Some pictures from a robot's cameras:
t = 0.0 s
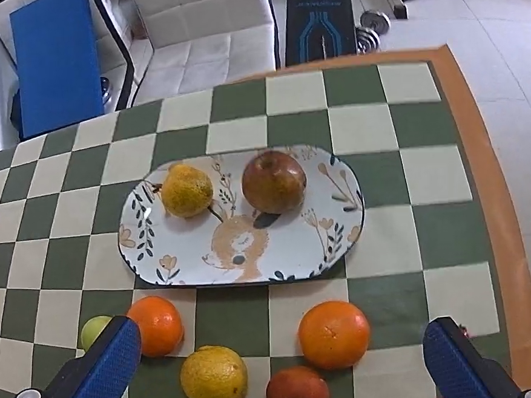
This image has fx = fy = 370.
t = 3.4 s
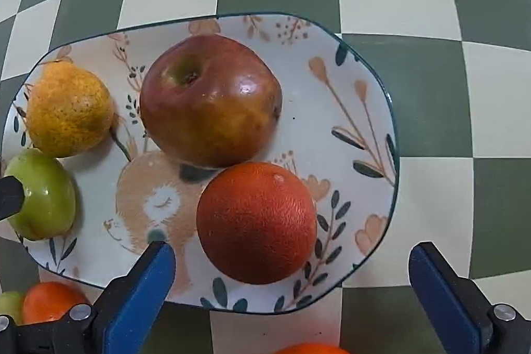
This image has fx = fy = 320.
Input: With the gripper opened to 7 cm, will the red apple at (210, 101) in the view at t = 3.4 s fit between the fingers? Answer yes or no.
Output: yes
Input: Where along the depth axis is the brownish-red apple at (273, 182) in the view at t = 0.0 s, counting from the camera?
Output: Its depth is about 35.9 cm.
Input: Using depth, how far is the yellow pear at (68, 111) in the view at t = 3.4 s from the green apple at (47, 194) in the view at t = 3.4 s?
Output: About 5.3 cm apart.
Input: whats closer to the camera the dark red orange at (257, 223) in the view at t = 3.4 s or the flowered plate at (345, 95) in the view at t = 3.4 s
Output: The dark red orange, it seems.
